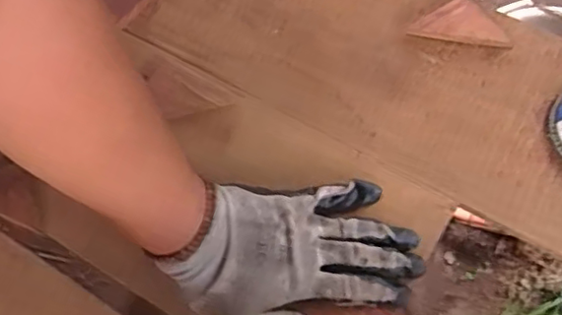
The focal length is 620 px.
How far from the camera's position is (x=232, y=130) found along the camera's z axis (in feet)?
1.727

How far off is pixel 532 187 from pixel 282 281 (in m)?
0.214

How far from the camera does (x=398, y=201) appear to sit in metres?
0.494

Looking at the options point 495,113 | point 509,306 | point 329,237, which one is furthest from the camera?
point 509,306

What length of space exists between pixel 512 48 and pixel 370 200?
18.6 centimetres

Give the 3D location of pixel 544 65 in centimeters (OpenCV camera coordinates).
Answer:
(22.5, -7.9, 52.7)

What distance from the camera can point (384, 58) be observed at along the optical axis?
540mm

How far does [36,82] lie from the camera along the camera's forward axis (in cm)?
27.2

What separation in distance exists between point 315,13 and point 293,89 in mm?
79

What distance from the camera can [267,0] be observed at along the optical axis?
22.44 inches

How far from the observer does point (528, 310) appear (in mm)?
1148

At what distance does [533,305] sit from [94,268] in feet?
2.999

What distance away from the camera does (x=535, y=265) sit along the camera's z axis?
116.5 centimetres

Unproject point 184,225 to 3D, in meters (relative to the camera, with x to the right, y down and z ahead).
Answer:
(-0.061, 0.043, 0.396)

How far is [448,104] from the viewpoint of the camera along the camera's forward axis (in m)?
0.523

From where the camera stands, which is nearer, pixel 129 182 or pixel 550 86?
pixel 129 182

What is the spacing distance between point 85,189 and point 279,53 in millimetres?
255

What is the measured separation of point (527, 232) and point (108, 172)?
317 mm

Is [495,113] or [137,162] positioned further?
[495,113]

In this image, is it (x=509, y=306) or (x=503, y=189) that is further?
(x=509, y=306)

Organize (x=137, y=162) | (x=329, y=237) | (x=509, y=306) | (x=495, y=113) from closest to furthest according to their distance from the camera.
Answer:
(x=137, y=162) < (x=329, y=237) < (x=495, y=113) < (x=509, y=306)

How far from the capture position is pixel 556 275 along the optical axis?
1.150m

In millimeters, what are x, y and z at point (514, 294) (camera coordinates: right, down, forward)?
(432, 254, 1172)
